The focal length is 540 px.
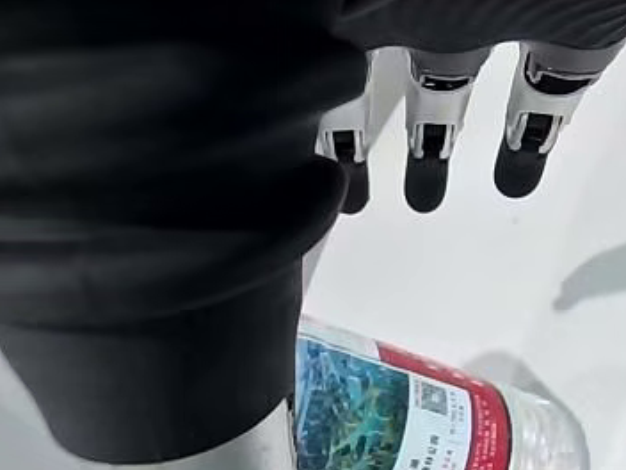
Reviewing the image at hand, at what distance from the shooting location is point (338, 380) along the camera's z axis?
6.12 inches

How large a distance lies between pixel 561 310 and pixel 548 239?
4.3 cm

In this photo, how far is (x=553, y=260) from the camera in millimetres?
256

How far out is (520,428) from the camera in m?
0.18

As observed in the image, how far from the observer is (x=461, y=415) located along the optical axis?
0.17 m

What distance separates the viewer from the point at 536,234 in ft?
0.91

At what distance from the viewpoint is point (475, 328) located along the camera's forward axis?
294mm

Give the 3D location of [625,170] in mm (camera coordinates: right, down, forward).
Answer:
(140, -30, 234)

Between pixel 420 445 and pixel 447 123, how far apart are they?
0.10 metres

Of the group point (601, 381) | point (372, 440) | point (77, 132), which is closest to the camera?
point (77, 132)

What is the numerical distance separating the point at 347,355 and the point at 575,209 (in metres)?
0.16

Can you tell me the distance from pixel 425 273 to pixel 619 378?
0.601 ft

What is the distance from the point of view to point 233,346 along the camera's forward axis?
0.06m

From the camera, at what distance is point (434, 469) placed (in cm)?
16.2

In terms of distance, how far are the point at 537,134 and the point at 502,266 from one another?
0.16m

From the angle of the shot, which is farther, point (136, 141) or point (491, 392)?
point (491, 392)

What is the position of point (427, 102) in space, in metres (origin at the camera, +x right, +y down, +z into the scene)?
(0.033, -0.037, 0.155)

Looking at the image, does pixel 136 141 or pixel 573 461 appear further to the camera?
pixel 573 461

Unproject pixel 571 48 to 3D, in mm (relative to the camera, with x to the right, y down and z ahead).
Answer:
(48, -34, 100)

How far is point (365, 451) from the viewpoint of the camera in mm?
154

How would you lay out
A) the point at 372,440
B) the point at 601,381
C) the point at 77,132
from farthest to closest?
the point at 601,381 > the point at 372,440 > the point at 77,132

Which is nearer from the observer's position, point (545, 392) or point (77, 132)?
point (77, 132)
